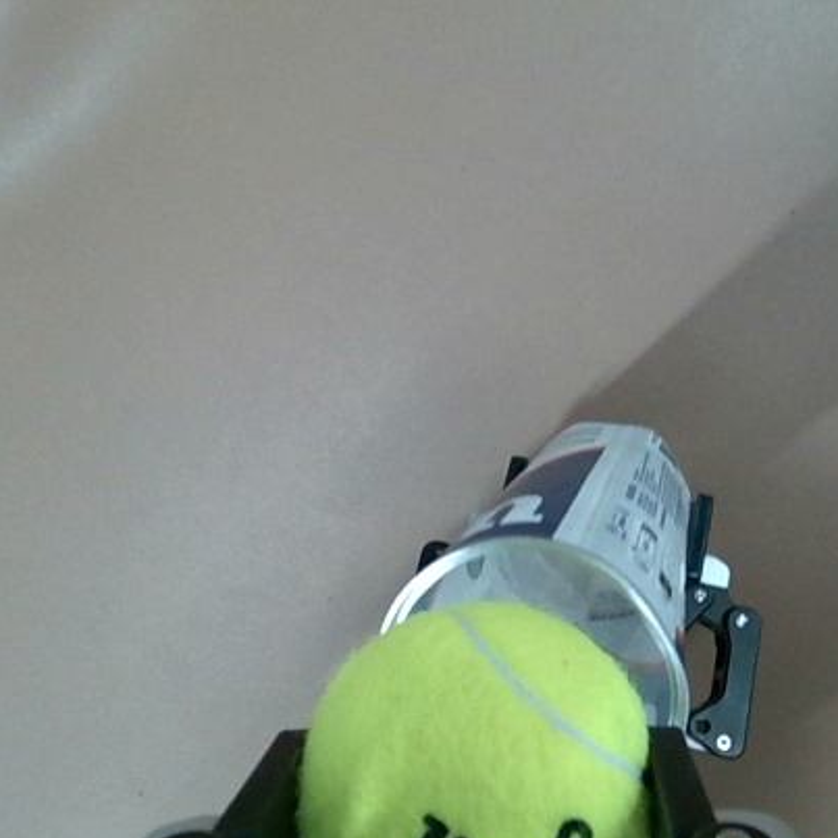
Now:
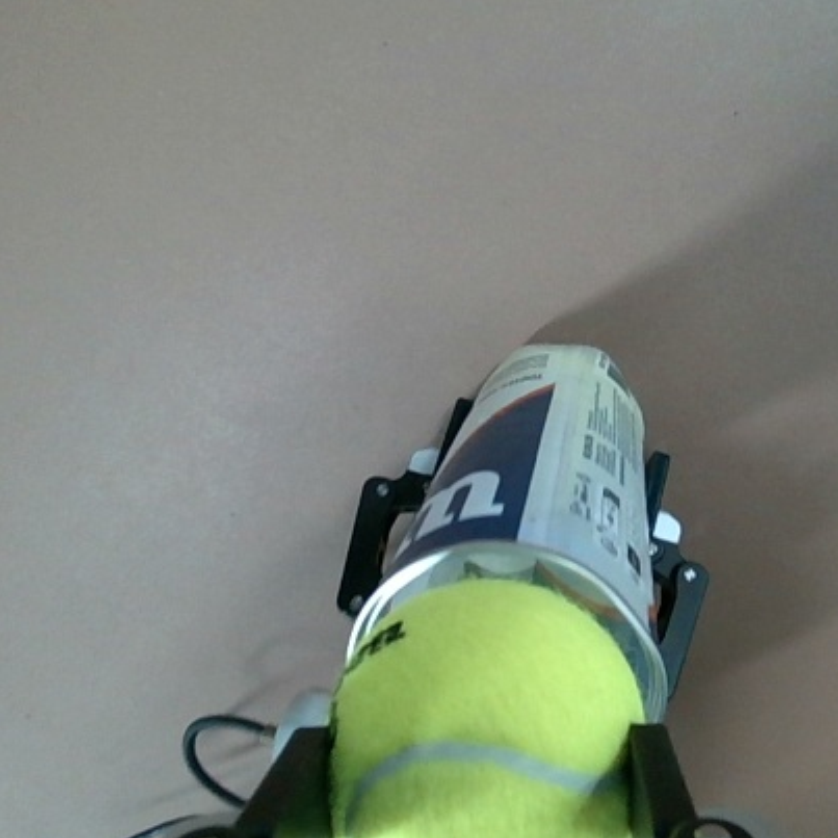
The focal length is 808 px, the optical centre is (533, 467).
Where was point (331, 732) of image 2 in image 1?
on the gripper
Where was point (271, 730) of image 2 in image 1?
hidden
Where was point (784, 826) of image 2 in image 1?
out of view
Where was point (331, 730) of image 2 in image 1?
on the gripper
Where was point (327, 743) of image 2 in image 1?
on the gripper
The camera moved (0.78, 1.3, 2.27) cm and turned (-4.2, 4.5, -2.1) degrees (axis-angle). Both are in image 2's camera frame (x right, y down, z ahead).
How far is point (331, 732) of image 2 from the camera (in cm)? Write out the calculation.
In image 1: it moves with the camera, so can't triangulate
Depth by eye ~ 15.0 cm
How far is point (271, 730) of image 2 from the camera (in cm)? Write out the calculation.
In image 1: hidden, so can't triangulate
Depth by eye ~ 43.5 cm
